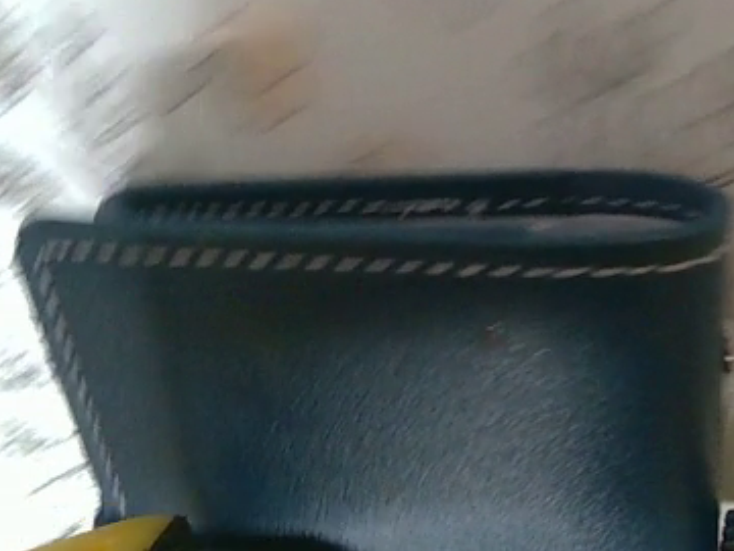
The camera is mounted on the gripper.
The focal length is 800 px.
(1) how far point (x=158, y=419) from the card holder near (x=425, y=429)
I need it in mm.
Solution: 34 millimeters
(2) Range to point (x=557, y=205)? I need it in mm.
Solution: 84 millimeters
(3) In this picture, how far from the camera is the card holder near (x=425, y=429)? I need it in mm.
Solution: 88 millimeters
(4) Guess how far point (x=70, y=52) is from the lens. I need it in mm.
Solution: 100 millimeters
